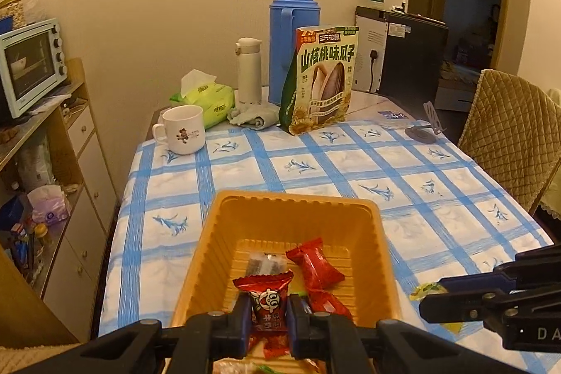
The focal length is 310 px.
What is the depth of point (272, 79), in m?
0.744
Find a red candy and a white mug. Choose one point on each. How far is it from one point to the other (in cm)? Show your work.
Red candy: pixel (321, 275), depth ≈ 35.7 cm
White mug: pixel (180, 129), depth ≈ 56.2 cm
Difference in the image plane ≈ 33.7 cm
Depth difference = 56.2 − 35.7 = 20.5 cm
Distance = √(difference in the image plane² + depth difference²) = √(33.7² + 20.5²) = 39.4 cm
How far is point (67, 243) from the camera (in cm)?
89.4
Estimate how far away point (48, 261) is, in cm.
76.3
